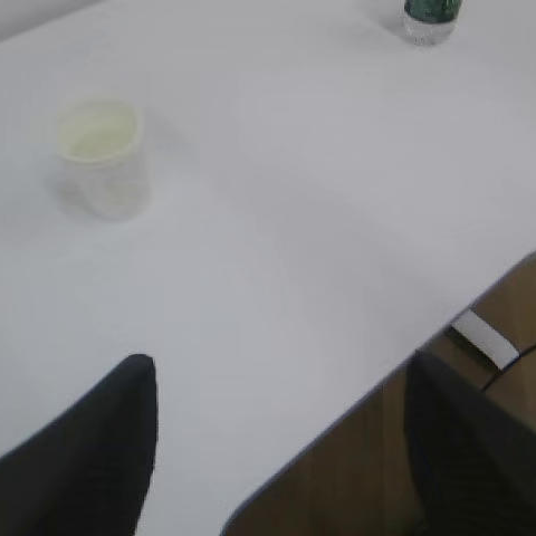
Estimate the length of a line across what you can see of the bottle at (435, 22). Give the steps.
True size: about 5.3 cm
Edge pixels: (403, 22), (455, 22)
Size in the image = 455 - 403 = 52 px
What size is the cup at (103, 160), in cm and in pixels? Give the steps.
True size: about 9.5 cm
Edge pixels: (96, 101), (110, 218)
Size in the image = sqrt((110 - 96)^2 + (218 - 101)^2) = 118 px
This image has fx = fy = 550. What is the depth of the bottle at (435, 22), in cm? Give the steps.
Distance = focal length * true size / size in the image = 550 * 5.3 / 52 = 56.1 cm
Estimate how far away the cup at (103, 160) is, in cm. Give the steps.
Distance = focal length * true size / size in the image = 550 * 9.5 / 118 = 44.3 cm
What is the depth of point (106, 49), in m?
0.613
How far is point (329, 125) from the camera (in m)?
0.539
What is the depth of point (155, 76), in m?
0.586
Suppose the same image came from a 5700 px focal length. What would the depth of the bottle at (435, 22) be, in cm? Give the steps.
Distance = focal length * true size / size in the image = 5700 * 5.3 / 52 = 581.0 cm
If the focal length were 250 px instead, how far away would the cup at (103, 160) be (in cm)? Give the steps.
Distance = focal length * true size / size in the image = 250 * 9.5 / 118 = 20.1 cm
